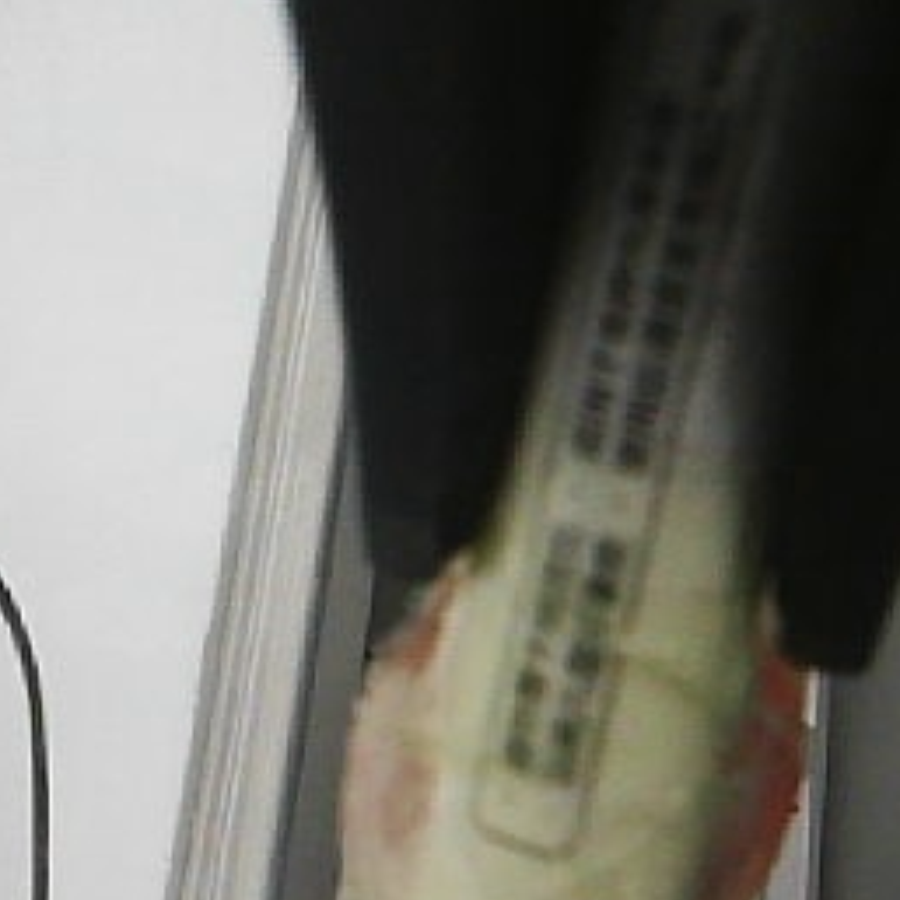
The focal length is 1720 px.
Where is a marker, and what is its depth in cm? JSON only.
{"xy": [579, 726], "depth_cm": 8.6}
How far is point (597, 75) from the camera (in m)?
0.079
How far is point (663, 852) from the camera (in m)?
0.089
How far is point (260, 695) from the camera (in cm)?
30.8
